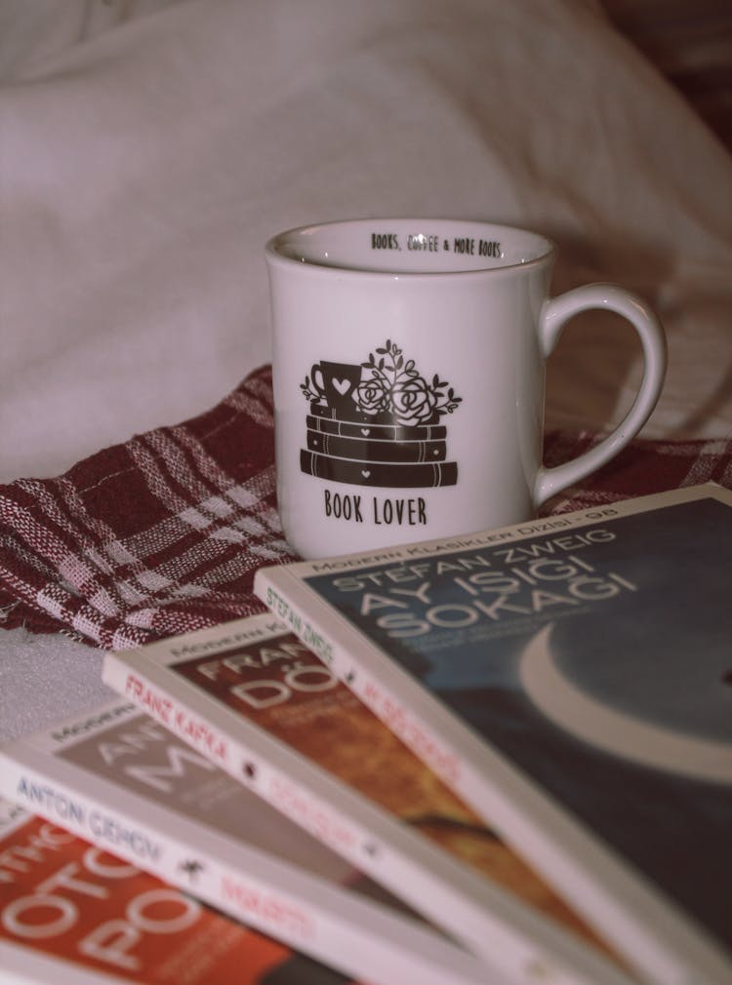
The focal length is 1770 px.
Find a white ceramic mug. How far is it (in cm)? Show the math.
Position in the image: (423, 378)
Endpoints: (278, 467), (615, 287)
Span in pixels = sqrt((615 - 278)**2 + (467 - 287)**2) = 382 px
True span ~ 11.4 cm
Distance from the camera = focal length * true span / span in pixels = 1770 * 11.4 / 382 = 52.8 cm
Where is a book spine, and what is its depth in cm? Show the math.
Position in the image: (246, 766)
Endpoints: (104, 663), (375, 856)
Span in pixels = sqrt((375 - 104)**2 + (856 - 663)**2) = 333 px
True span ~ 7.8 cm
Distance from the camera = focal length * true span / span in pixels = 1770 * 7.8 / 333 = 41.5 cm
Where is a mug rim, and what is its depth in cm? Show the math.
Position in the image: (406, 275)
Endpoints: (264, 250), (555, 250)
Span in pixels = 555 - 264 = 291 px
True span ~ 8.8 cm
Distance from the camera = focal length * true span / span in pixels = 1770 * 8.8 / 291 = 53.5 cm
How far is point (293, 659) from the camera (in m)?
0.46
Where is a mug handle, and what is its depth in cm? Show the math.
Position in the image: (646, 388)
Endpoints: (584, 477), (619, 288)
Span in pixels = sqrt((619 - 584)**2 + (477 - 288)**2) = 192 px
True span ~ 5.9 cm
Distance from the camera = focal length * true span / span in pixels = 1770 * 5.9 / 192 = 54.4 cm
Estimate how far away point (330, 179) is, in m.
0.76
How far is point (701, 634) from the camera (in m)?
0.45
